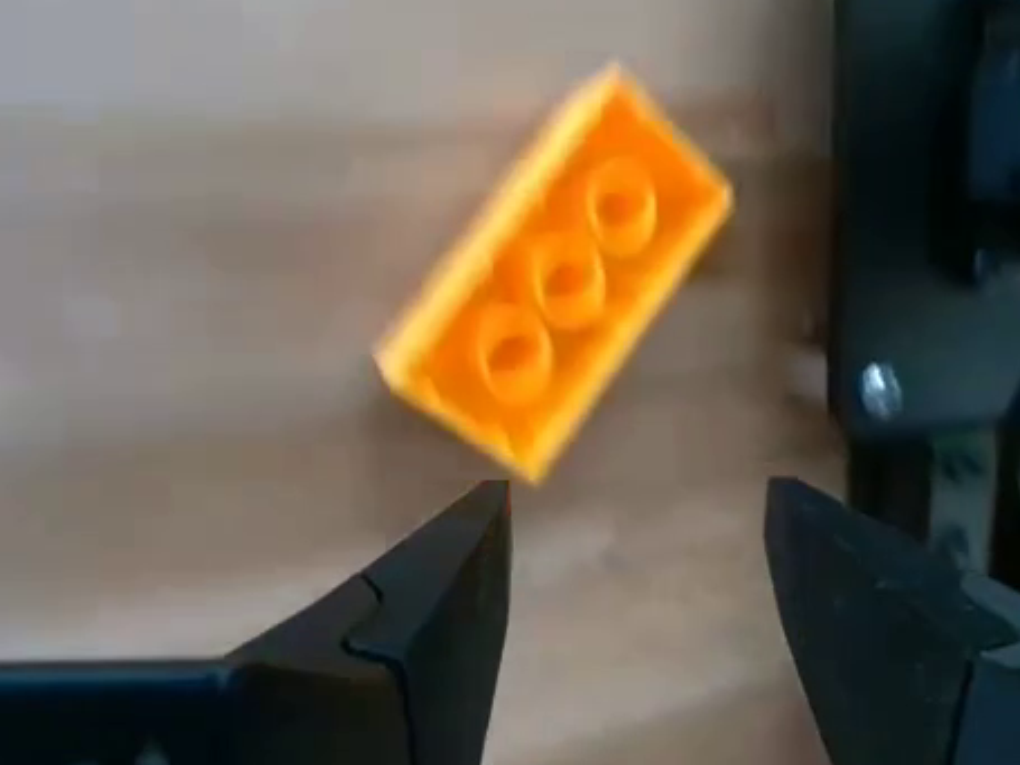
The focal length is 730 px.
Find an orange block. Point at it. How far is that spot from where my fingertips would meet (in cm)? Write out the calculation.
Where the fingertips would meet: pixel (647, 506), depth ≈ 10.9 cm
Orange block: pixel (554, 270), depth ≈ 12.8 cm
Ahead = object depth - fingertip depth = 12.8 - 10.9 = 1.9 cm
Right of the fingertips ≈ -1.4 cm
Down from the fingertips ≈ -3.8 cm
Distance = √(ahead² + right² + down²) = √(1.9² + (-1.4)² + (-3.8)²) = 4.5 cm
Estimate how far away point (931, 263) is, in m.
0.153
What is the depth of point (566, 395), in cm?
13.0
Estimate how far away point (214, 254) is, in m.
0.127
